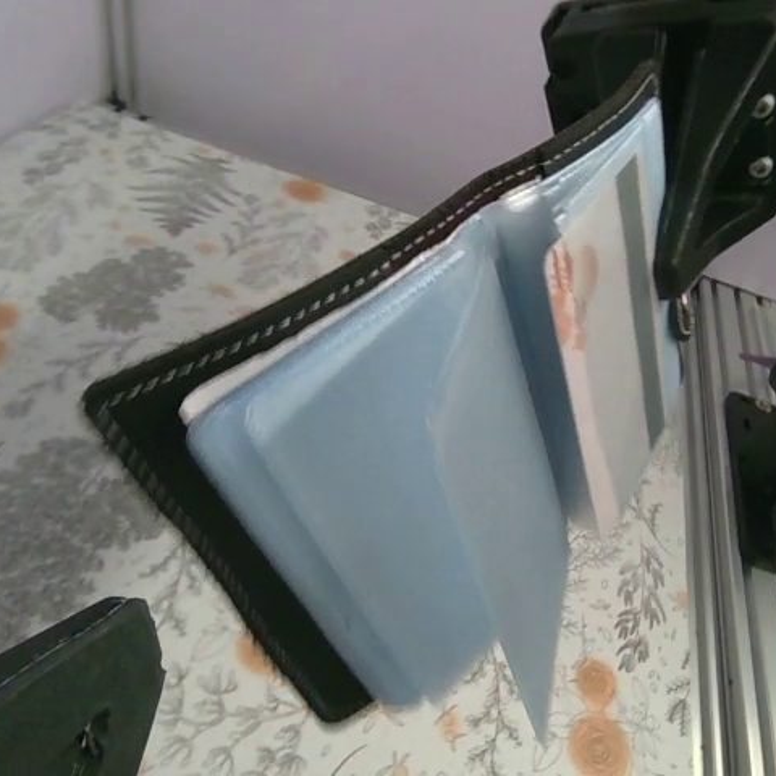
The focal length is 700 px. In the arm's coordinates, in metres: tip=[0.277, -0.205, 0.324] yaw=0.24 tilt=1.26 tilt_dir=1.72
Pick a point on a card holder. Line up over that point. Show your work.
Card holder: pixel (134, 400)
Where the gripper would land: below the image
Offset right in the image ≈ -0.056 m
Offset up in the image ≈ 0.031 m
Image right, in the arm's axes = (cos(yaw), sin(yaw)) = (cos(0.24), sin(0.24)) = (0.971, 0.238)
Image up, in the arm's axes = (-sin(yaw), cos(yaw)) = (-0.238, 0.971)
Move = offset right × image right + offset up × image up = -0.056 × (0.971, 0.238) + 0.031 × (-0.238, 0.971) = (-0.062, 0.017) m
New position = tip + move = (0.277, -0.205) + (-0.062, 0.017) = (0.215, -0.188) m
Length of the move = √((-0.062)² + 0.017²) = 0.064 m
Lined up to begin with (within 0.02 m)? 0.064 ≥ 0.02, so no
